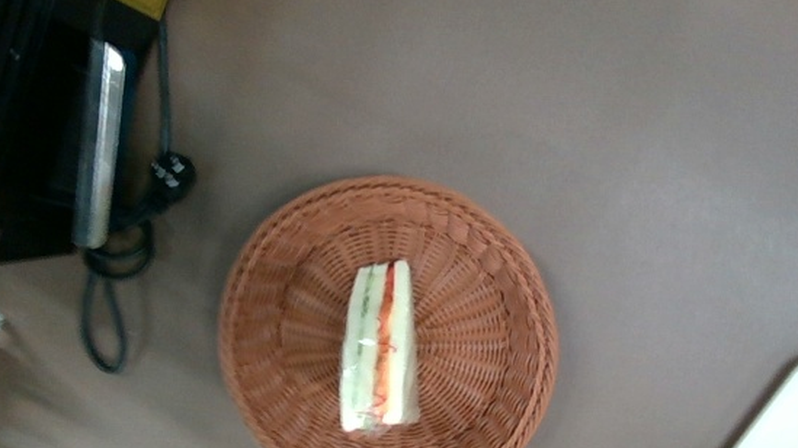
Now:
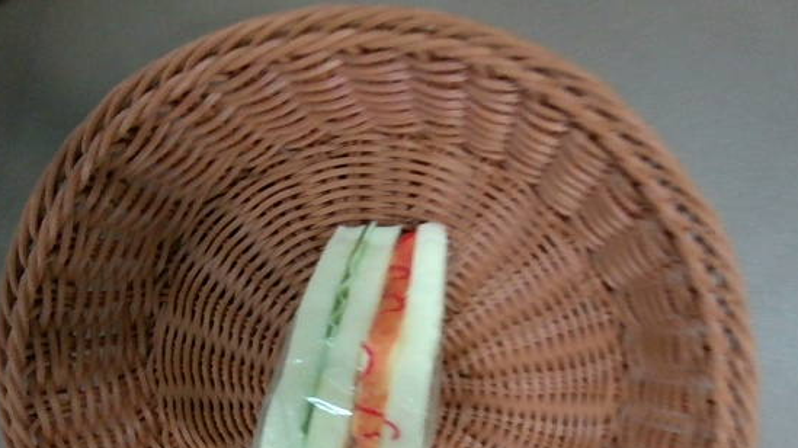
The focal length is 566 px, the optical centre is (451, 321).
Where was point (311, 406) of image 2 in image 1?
[360, 344]
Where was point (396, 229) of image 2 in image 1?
[385, 265]
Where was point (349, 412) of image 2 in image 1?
[376, 344]
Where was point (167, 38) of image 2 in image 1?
[265, 191]
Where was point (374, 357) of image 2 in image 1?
[382, 322]
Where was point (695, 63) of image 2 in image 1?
[515, 162]
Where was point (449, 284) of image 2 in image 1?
[416, 286]
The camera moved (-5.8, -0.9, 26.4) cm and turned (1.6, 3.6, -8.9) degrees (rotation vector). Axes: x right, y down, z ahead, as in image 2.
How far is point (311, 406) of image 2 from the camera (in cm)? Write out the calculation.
Match in image 1: (360, 344)
Lens distortion: small
Without the rotation = (360, 344) rotated by (-1.6, -3.6, 8.9) degrees = (319, 343)
Shift in y = 343 - 406 = -63 px
Pixels from centre = 343 - 321 = 22 px
Depth = (focal length * move down - pixels from centre * move ahead) / shift = (566 * (-0.9) - 22 * 26.4) / (-63) = (-509.4 - 580.8) / (-63) = -1090.2 / (-63) = 17.3 cm
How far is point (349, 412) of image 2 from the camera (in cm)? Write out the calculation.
Match in image 1: (376, 344)
Lens distortion: small
Without the rotation = (376, 344) rotated by (-1.6, -3.6, 8.9) degrees = (336, 345)
Shift in y = 345 - 412 = -67 px
Pixels from centre = 345 - 321 = 24 px
Depth = (focal length * move down - pixels from centre * move ahead) / shift = (566 * (-0.9) - 24 * 26.4) / (-67) = (-509.4 - 633.6) / (-67) = -1143 / (-67) = 17.1 cm
